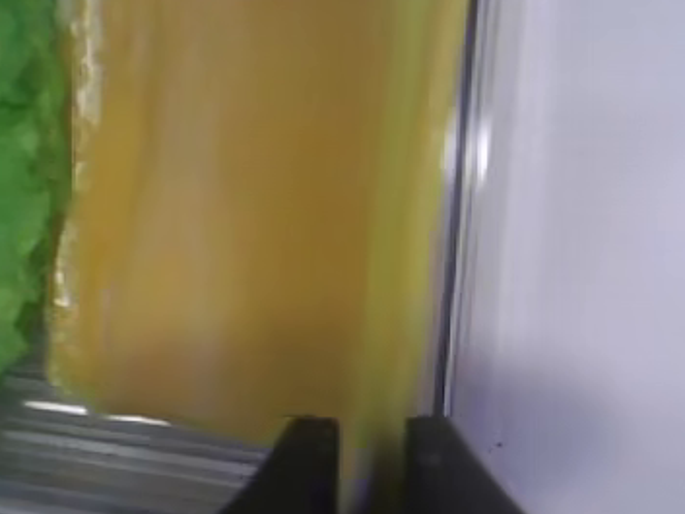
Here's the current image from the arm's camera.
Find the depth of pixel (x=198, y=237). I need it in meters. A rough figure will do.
0.17 m, roughly.
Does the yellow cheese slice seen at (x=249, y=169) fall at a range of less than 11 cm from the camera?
No.
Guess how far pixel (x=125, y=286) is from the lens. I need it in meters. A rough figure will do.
I'd estimate 0.17 m.
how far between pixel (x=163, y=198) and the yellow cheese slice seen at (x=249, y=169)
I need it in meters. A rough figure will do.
0.02 m or so.
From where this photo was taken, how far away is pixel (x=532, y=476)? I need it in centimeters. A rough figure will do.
I'd say 18 cm.
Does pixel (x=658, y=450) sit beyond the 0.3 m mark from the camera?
No.
